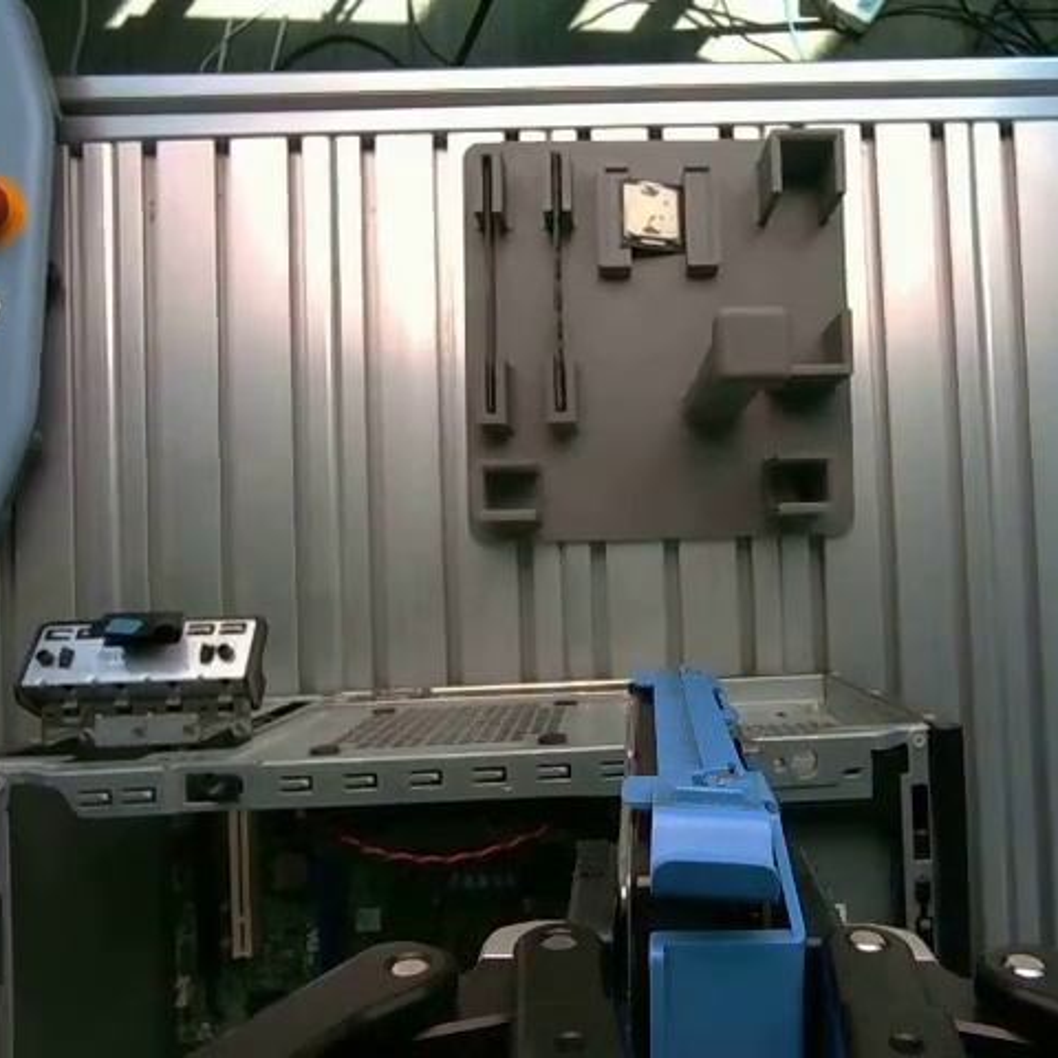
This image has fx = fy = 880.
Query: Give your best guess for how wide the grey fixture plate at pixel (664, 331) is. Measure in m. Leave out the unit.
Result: 0.202
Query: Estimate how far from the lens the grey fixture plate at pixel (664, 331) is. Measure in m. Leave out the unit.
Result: 0.471
